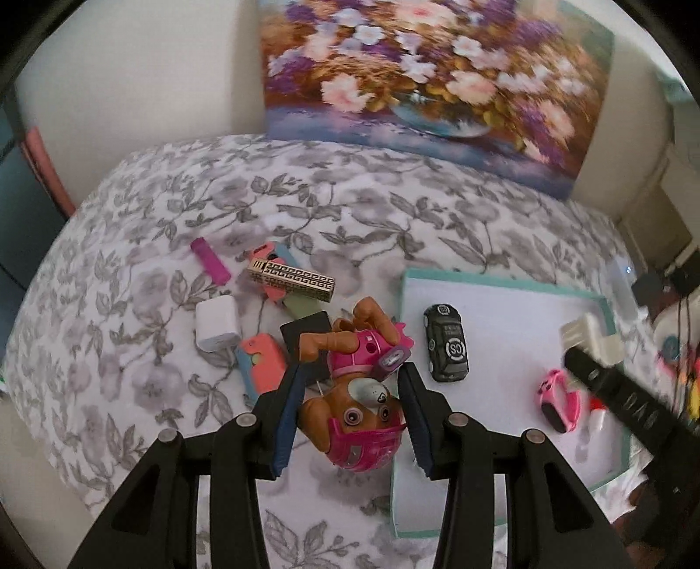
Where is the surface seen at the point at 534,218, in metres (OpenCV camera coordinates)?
(0.294, -0.131, 0.337)

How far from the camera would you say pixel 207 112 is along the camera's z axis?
1.462 feet

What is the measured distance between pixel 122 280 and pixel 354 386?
366 millimetres

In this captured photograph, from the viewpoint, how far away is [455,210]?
0.332m

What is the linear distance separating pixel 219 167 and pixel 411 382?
1.538 feet

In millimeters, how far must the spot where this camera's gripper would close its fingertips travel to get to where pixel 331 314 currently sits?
128

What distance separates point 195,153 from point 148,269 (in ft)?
1.004

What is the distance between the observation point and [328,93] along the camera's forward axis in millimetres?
350

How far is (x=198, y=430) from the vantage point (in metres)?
0.196

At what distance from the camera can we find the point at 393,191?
0.346 meters

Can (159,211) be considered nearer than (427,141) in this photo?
Yes

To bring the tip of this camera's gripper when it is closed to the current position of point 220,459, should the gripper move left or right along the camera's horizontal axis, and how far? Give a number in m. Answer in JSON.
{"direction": "left", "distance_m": 0.035}

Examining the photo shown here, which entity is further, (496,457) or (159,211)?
(159,211)

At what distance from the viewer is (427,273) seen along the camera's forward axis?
0.248 m

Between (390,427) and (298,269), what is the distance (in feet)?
0.564

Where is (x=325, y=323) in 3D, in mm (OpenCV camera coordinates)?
(-19, 19, 222)

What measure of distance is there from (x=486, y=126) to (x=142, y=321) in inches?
22.20

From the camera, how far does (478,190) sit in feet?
1.180

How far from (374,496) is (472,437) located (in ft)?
0.527

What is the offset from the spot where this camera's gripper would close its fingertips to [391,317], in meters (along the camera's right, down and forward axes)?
(0.041, -0.019, 0.124)

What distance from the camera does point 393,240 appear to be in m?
0.301

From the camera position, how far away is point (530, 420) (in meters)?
0.197

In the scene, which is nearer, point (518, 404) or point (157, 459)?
point (157, 459)

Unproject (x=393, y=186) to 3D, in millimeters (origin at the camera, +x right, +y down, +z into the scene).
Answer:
(64, -162, 352)

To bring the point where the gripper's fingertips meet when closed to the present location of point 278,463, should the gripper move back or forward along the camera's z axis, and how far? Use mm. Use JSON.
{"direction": "back", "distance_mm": 61}

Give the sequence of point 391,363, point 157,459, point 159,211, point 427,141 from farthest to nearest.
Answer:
point 427,141 > point 159,211 > point 391,363 > point 157,459

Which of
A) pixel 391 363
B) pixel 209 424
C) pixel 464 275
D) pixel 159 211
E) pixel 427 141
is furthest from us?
pixel 427 141
